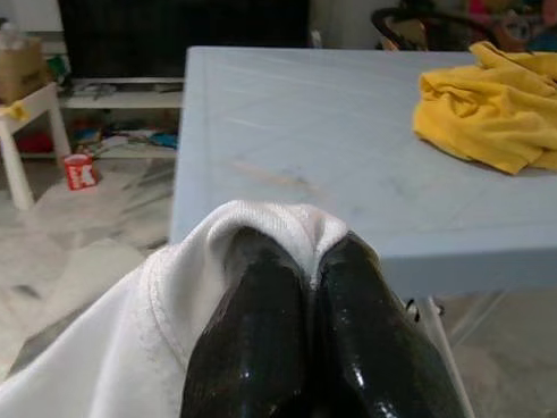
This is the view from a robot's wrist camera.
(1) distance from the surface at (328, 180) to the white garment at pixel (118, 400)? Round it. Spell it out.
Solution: Thirty-six centimetres.
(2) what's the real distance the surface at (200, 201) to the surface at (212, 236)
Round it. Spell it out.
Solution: Thirty-one centimetres.
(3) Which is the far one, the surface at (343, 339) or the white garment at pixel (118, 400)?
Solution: The white garment at pixel (118, 400).
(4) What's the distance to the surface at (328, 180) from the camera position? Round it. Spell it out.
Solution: Forty-five centimetres.
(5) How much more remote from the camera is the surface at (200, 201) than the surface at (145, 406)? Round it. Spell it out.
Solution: Thirty centimetres.
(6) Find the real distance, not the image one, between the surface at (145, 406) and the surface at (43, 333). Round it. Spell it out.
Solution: One hundred thirty-five centimetres.
